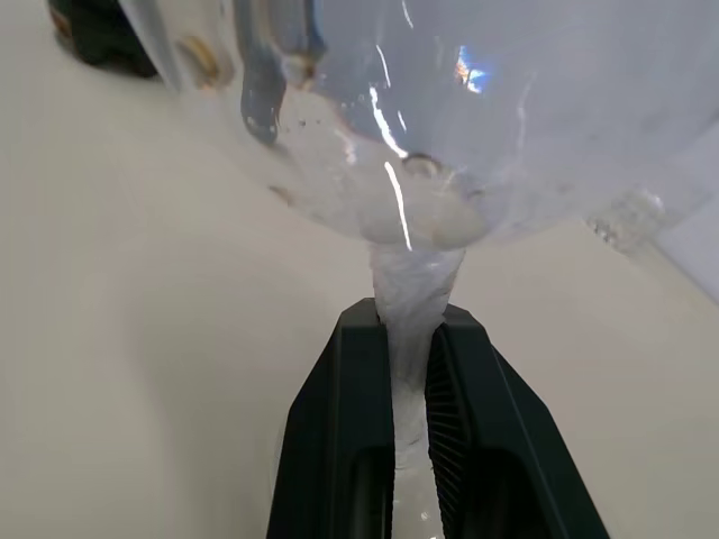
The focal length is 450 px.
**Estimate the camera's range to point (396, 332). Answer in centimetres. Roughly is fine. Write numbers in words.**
Eight centimetres

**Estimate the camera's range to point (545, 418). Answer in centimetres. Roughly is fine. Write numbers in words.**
Six centimetres

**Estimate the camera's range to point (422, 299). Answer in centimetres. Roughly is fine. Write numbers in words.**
Seven centimetres

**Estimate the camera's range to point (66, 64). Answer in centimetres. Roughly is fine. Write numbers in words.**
Twenty-three centimetres

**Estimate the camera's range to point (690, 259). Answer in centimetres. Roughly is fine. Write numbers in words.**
Forty-seven centimetres

